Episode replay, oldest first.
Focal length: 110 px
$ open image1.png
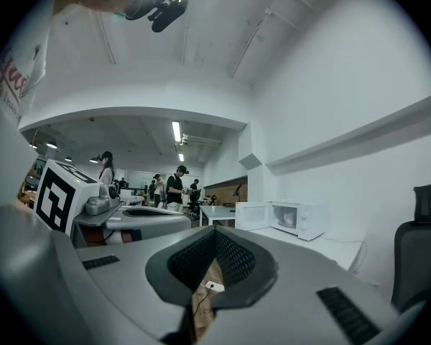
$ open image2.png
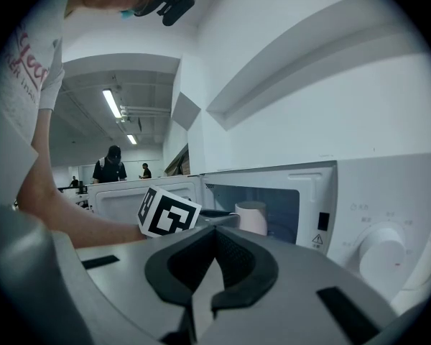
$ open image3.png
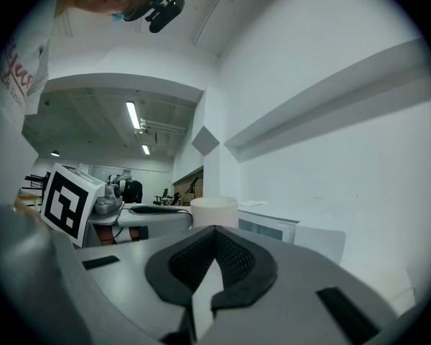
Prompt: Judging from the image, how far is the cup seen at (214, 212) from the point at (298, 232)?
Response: 0.17m

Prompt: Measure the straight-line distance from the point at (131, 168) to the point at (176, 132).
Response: 3.44m

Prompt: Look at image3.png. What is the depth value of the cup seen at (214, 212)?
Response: 0.16m

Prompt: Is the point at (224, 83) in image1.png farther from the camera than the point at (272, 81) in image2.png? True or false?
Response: true

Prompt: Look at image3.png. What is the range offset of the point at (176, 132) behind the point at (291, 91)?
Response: 2.77m

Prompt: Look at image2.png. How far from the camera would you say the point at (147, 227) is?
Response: 0.11m

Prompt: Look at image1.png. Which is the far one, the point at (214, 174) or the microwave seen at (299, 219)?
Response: the point at (214, 174)

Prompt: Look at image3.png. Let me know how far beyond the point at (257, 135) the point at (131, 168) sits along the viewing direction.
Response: 3.86m

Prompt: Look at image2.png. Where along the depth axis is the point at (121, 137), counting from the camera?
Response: 4.10m

